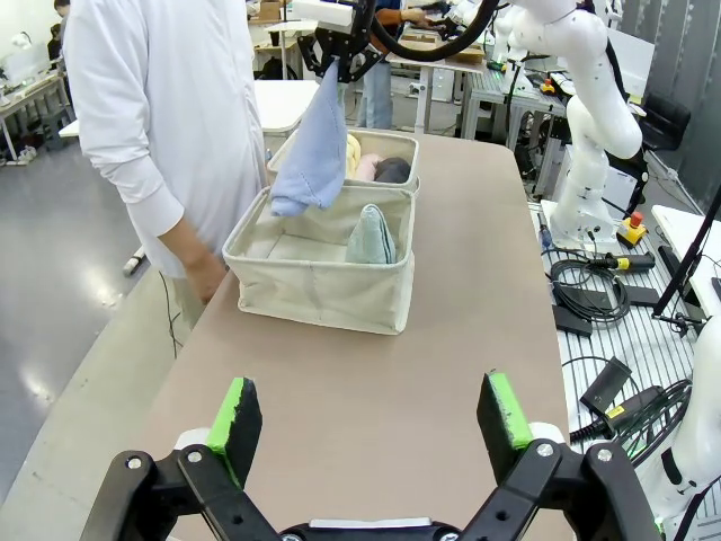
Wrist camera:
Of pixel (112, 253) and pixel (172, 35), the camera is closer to pixel (172, 35).
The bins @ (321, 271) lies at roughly 56.5 cm from the camera.
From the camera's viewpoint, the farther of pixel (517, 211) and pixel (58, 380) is pixel (58, 380).
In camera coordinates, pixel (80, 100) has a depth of 49.8 cm.
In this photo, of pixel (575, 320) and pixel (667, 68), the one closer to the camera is pixel (575, 320).
